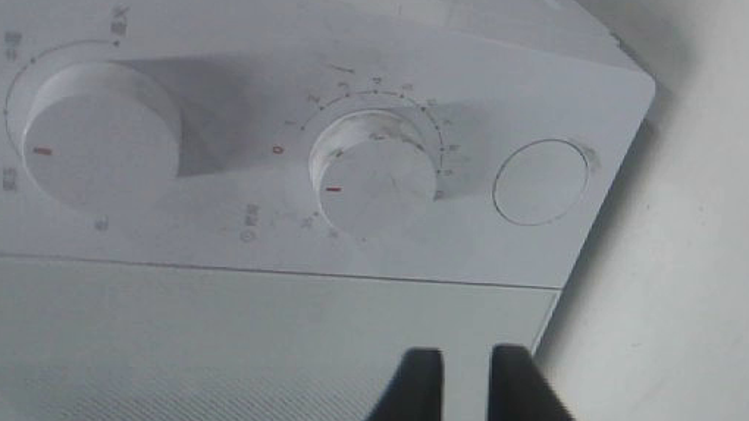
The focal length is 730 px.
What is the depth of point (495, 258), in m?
0.270
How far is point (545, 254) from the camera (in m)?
0.276
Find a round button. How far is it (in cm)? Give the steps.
Pixel: (544, 178)
Opposite edges: (495, 204), (585, 160)
Apparent span = sqrt((585 - 495)**2 + (204 - 160)**2) = 100 px
Real span ~ 3.5 cm
Distance from the camera = focal length * real span / apparent span = 730 * 3.5 / 100 = 25.6 cm
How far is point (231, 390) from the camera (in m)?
0.271
